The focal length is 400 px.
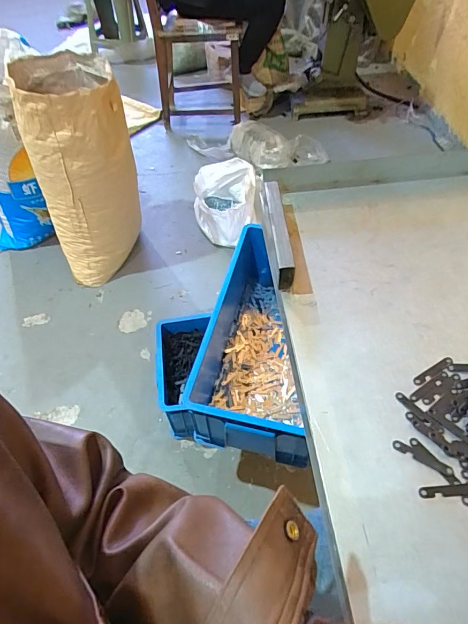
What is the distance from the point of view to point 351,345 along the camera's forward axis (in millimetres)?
443

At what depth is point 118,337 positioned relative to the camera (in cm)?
147.9

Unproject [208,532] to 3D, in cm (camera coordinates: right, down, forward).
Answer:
(-1.7, 14.8, 27.3)

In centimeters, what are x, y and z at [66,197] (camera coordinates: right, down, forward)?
(-56.4, -38.6, 135.9)

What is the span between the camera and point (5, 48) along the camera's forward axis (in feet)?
4.886

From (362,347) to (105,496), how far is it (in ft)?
0.957

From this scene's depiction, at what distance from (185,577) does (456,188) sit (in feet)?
2.111

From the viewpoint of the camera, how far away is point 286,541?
0.801 ft

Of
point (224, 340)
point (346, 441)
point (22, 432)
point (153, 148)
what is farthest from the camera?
point (153, 148)

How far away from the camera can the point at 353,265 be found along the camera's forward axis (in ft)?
1.708

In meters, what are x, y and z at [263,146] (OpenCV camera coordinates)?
(0.156, -0.885, 2.163)

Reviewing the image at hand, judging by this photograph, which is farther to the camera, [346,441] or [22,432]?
[346,441]

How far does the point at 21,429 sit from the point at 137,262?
1.605 metres

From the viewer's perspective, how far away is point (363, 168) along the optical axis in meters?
0.625

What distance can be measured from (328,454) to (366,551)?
8.0 centimetres

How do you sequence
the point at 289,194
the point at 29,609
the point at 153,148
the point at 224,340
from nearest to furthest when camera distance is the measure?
the point at 29,609, the point at 289,194, the point at 224,340, the point at 153,148

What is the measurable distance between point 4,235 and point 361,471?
1868 mm

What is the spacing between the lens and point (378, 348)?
439 millimetres

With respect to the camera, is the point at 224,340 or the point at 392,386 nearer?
the point at 392,386

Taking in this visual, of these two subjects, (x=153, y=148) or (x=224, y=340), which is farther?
(x=153, y=148)

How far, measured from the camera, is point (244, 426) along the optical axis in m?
0.821

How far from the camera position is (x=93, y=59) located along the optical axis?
4.401 ft

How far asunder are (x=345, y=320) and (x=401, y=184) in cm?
29.7
